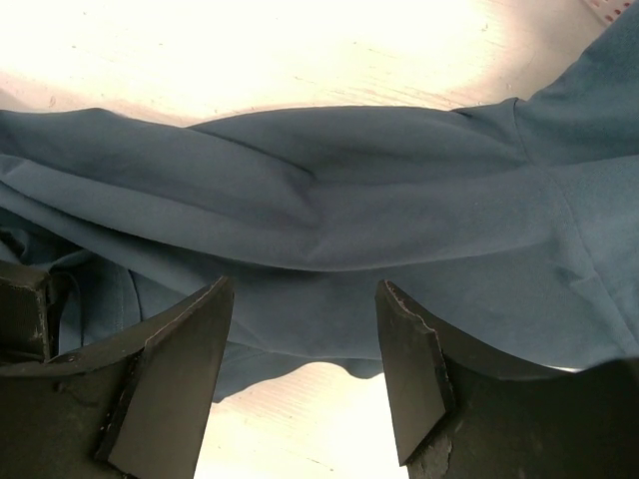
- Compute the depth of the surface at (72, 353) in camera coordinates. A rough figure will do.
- Roughly 8 cm.
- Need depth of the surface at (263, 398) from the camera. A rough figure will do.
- Roughly 29 cm.
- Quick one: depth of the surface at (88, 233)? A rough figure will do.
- Depth: 23 cm.
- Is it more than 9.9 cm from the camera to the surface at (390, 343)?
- yep
